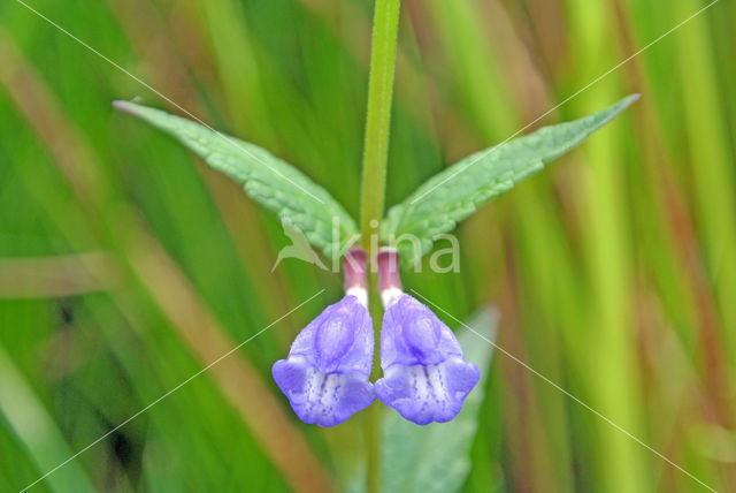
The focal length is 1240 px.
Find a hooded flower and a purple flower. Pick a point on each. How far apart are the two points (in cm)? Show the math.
Hooded flower: at (330, 364), depth ≈ 10.4 cm
Purple flower: at (422, 364), depth ≈ 10.5 cm
Gap across the image ≈ 0.8 cm
Depth gap = 10.5 - 10.4 = 0.1 cm
Straight-line distance = sqrt(gap across the image^2 + depth gap^2) = sqrt(0.8^2 + 0.1^2) = 0.8 cm
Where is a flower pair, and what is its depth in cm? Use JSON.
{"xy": [351, 350], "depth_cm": 10.6}
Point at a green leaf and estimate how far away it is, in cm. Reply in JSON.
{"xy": [482, 180], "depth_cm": 11.7}
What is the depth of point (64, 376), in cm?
14.4
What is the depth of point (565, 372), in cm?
15.3
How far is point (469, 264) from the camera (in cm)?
15.6
